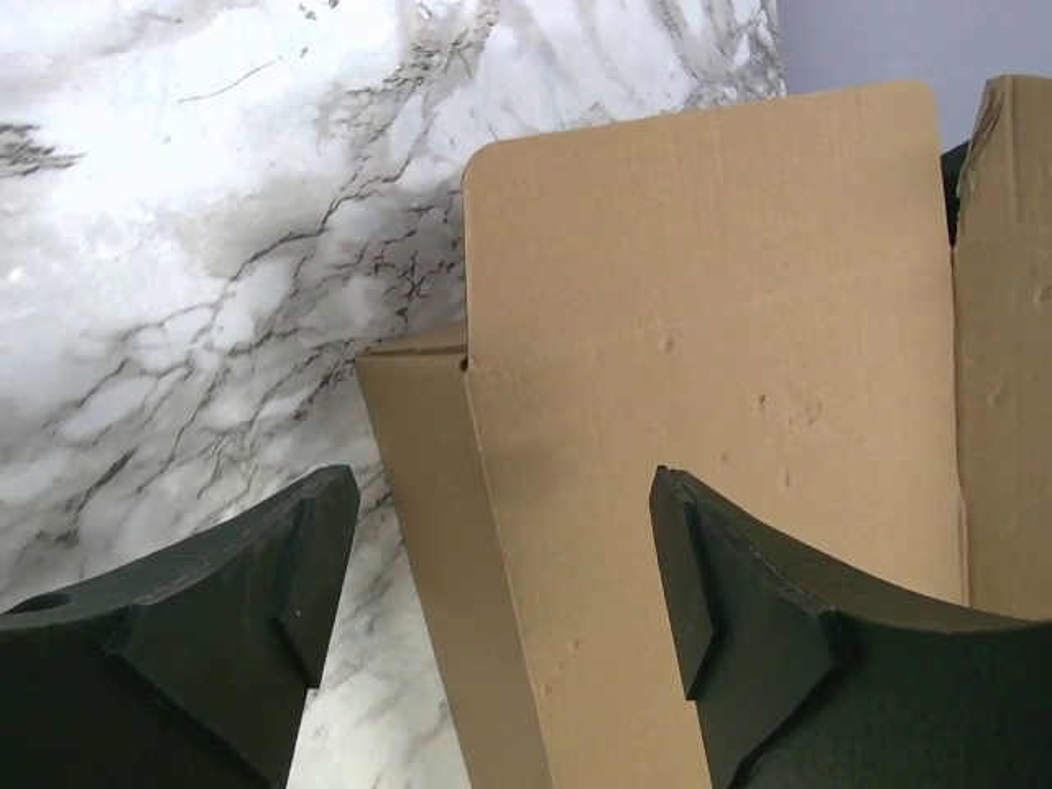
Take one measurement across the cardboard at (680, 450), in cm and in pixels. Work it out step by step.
True span ≈ 20.8 cm
Edge pixels: (394, 491), (952, 412)
Span in pixels = √((952 − 394)² + (491 − 412)²) = 564 px
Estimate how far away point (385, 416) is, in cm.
21.6
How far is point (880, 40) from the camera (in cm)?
51.8
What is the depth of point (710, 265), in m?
0.20
